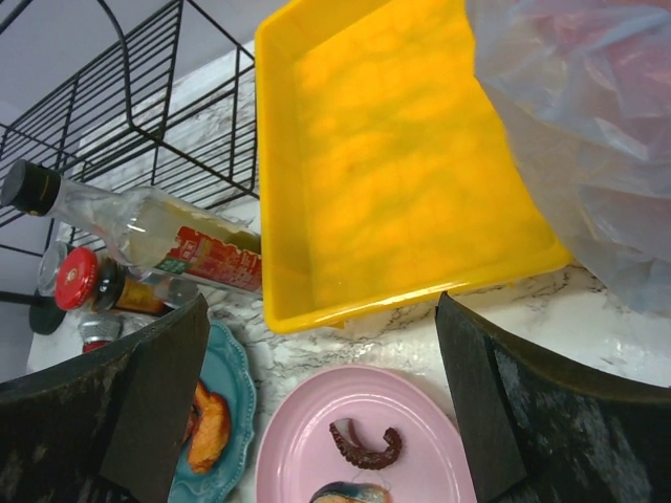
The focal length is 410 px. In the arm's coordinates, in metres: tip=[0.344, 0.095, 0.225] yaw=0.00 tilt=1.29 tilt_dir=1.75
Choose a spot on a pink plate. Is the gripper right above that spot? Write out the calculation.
Pink plate: pixel (301, 460)
Going straight down, the gripper lands at: (476, 360)
Error right in the picture ≈ -0.165 m
Error up in the picture ≈ -0.076 m
Picture right, in the arm's axes = (cos(yaw), sin(yaw)) = (cos(0.00), sin(0.00)) = (1.000, 0.000)
Picture up, in the arm's axes = (-sin(yaw), cos(yaw)) = (0.000, 1.000)
Move = error right × picture right + error up × picture up = -0.165 × (1.000, 0.000) + (-0.076) × (0.000, 1.000) = (-0.165, -0.076) m
Goal = tip + move = (0.344, 0.095) + (-0.165, -0.076) = (0.179, 0.019) m
Distance to move = √((-0.165)² + (-0.076)²) = 0.182 m
Lined up (within 0.02 m)? 0.182 ≥ 0.02, so no
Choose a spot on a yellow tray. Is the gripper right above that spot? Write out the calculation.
Yellow tray: pixel (396, 203)
Going straight down, the gripper lands at: (476, 360)
Error right in the picture ≈ -0.054 m
Error up in the picture ≈ 0.148 m
Picture right, in the arm's axes = (cos(yaw), sin(yaw)) = (cos(0.00), sin(0.00)) = (1.000, 0.000)
Picture up, in the arm's axes = (-sin(yaw), cos(yaw)) = (0.000, 1.000)
Move = error right × picture right + error up × picture up = -0.054 × (1.000, 0.000) + 0.148 × (0.000, 1.000) = (-0.054, 0.148) m
Goal = tip + move = (0.344, 0.095) + (-0.054, 0.148) = (0.290, 0.243) m
Distance to move = √((-0.054)² + 0.148²) = 0.158 m
Lined up (within 0.02 m)? 0.158 ≥ 0.02, so no
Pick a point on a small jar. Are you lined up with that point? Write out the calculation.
Small jar: pixel (91, 282)
Going straight down, the gripper lands at: (476, 360)
Error right in the picture ≈ -0.328 m
Error up in the picture ≈ 0.086 m
Picture right, in the arm's axes = (cos(yaw), sin(yaw)) = (cos(0.00), sin(0.00)) = (1.000, 0.000)
Picture up, in the arm's axes = (-sin(yaw), cos(yaw)) = (0.000, 1.000)
Move = error right × picture right + error up × picture up = -0.328 × (1.000, 0.000) + 0.086 × (0.000, 1.000) = (-0.328, 0.086) m
Goal = tip + move = (0.344, 0.095) + (-0.328, 0.086) = (0.016, 0.181) m
Distance to move = √((-0.328)² + 0.086²) = 0.339 m
Lined up (within 0.02 m)? 0.339 ≥ 0.02, so no
